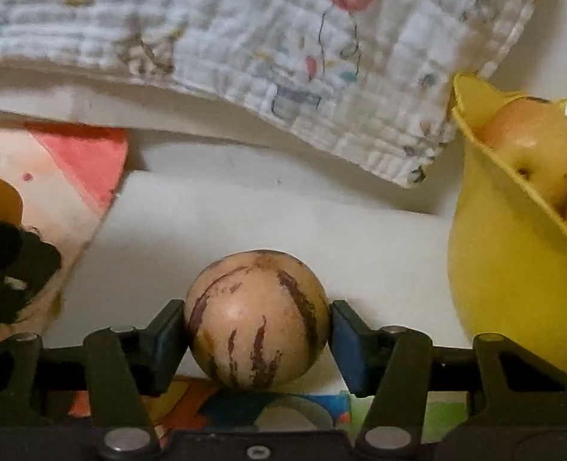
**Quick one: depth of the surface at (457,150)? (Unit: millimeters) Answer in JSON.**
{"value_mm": 252}

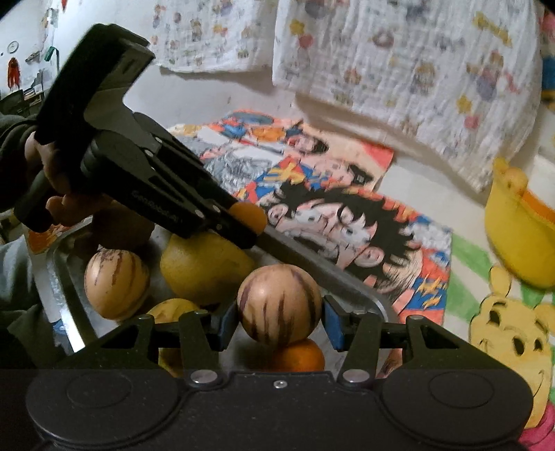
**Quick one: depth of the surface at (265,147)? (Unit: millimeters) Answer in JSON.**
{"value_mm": 427}

